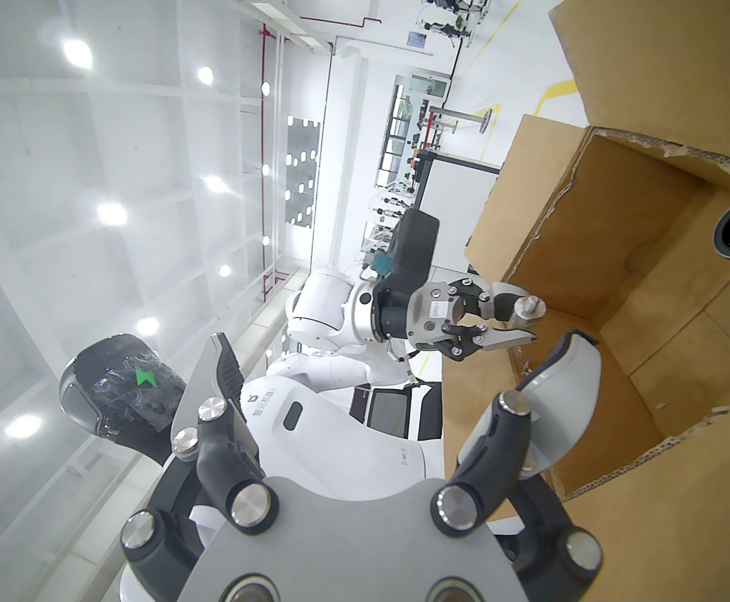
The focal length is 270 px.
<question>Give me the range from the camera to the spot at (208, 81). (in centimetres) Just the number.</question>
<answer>362.2</answer>
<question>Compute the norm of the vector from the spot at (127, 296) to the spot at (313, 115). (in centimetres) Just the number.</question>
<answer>420.8</answer>
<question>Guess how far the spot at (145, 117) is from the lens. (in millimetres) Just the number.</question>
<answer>3117</answer>
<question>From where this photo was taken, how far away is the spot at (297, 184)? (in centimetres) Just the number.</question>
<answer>561.9</answer>
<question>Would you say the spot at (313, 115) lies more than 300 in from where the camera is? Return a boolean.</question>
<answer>False</answer>
